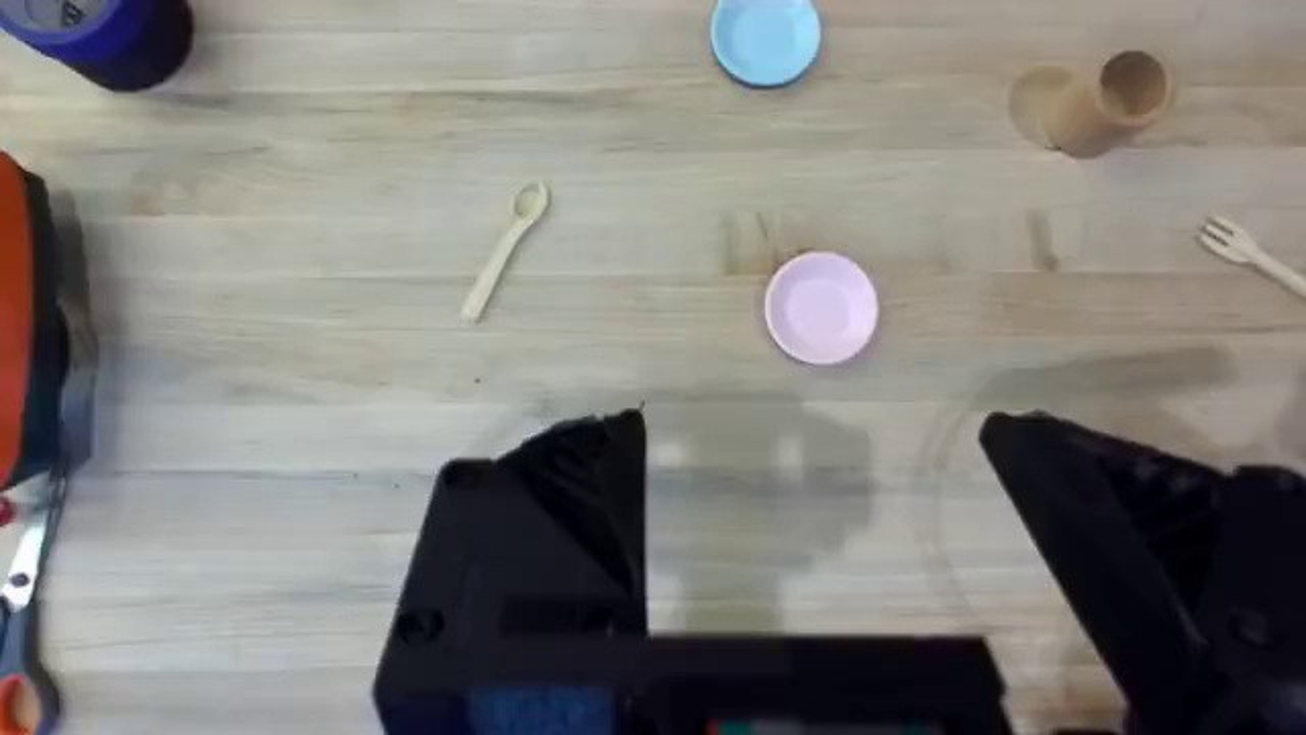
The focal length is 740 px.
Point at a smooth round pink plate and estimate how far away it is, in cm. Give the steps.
Position in the image: (823, 303)
Endpoints: (766, 308), (878, 308)
Apparent size = 878 − 766 = 112 px
True size ≈ 7.8 cm
Distance = focal length × true size ÷ apparent size = 740 × 7.8 ÷ 112 = 51.5 cm
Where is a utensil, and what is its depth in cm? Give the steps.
Position in the image: (533, 197)
Endpoints: (463, 313), (542, 184)
Apparent size = √((542 − 463)² + (313 − 184)²) = 151 px
True size ≈ 10.9 cm
Distance = focal length × true size ÷ apparent size = 740 × 10.9 ÷ 151 = 53.4 cm
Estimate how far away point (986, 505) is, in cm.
51.9
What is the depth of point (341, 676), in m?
0.514
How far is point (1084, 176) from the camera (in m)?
0.538
